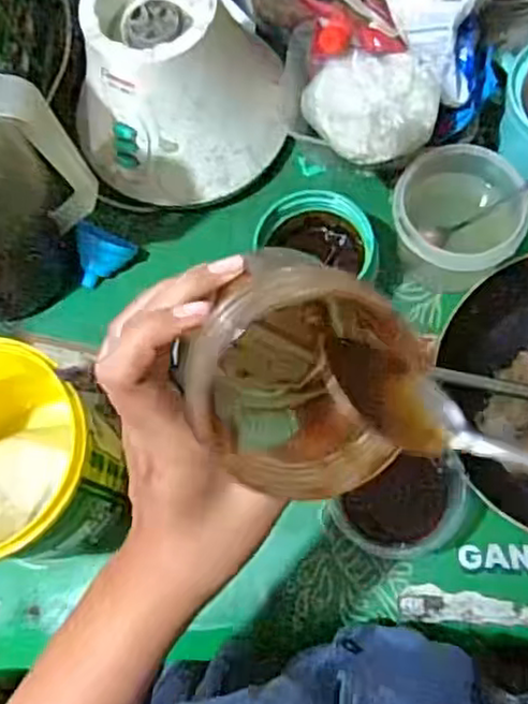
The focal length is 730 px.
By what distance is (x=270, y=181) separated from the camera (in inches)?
26.68

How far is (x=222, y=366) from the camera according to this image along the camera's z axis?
349 mm

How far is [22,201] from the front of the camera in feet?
1.84

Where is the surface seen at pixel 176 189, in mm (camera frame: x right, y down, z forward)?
(-77, -145, 653)

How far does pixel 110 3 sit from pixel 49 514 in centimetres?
40.3

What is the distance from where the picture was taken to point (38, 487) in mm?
530

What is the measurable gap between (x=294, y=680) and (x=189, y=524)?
10.0 centimetres

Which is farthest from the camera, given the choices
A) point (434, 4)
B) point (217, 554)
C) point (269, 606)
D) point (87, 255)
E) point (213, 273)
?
point (87, 255)

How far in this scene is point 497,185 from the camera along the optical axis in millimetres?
575

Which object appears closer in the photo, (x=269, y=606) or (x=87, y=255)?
(x=269, y=606)

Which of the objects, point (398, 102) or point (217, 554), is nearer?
point (217, 554)

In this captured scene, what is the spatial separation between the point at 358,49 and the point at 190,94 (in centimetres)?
14.7

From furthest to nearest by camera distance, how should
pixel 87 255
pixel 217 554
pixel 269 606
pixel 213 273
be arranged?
pixel 87 255 > pixel 269 606 > pixel 217 554 > pixel 213 273

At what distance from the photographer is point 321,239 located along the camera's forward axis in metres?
0.62

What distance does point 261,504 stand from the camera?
32.6 cm

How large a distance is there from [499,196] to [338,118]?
152 mm

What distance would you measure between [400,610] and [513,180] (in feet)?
1.14

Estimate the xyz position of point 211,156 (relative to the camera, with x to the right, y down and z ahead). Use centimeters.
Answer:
(-4.4, -16.9, 63.0)

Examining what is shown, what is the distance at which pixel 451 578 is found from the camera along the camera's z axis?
0.56 meters

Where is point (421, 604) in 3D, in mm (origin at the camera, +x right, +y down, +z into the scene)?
(122, 194, 560)

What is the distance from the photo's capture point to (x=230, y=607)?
57.1 cm

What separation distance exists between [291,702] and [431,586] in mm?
263

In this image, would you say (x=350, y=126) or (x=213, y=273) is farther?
(x=350, y=126)
